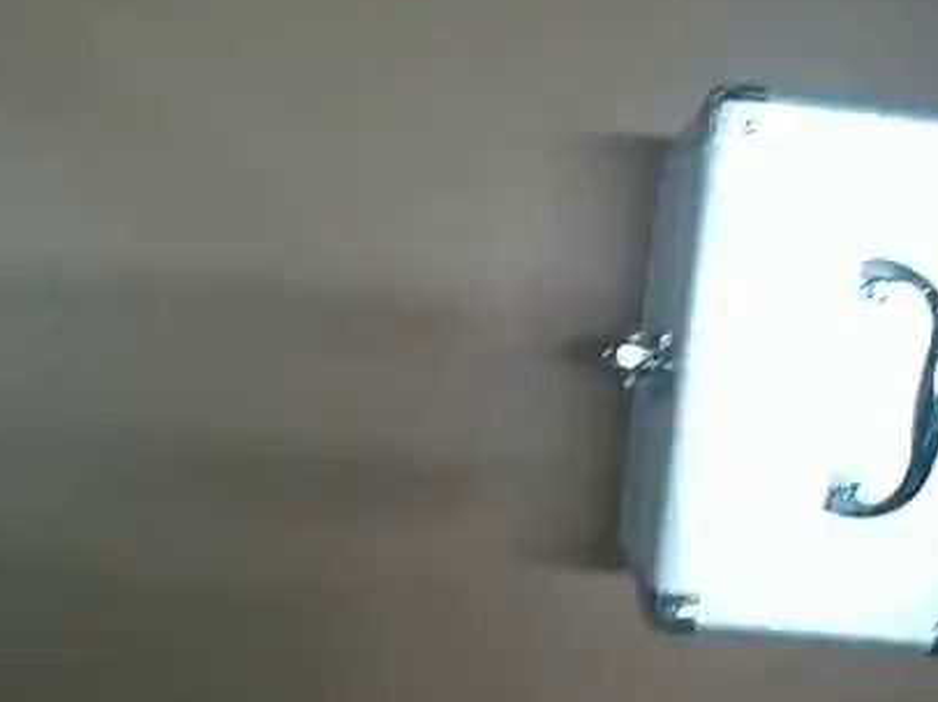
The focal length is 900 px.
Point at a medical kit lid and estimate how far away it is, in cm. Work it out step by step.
Position in the image: (775, 444)
Opposite edges: (763, 631), (866, 108)
Size in the image = √((866 − 763)² + (631 − 108)²) = 533 px
Real size ≈ 24.9 cm
Distance = focal length × real size / size in the image = 900 × 24.9 / 533 = 42.0 cm
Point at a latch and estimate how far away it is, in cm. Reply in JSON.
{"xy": [636, 356], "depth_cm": 45.2}
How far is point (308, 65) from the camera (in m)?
0.509
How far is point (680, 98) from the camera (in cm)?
51.8
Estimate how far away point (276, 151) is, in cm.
51.7
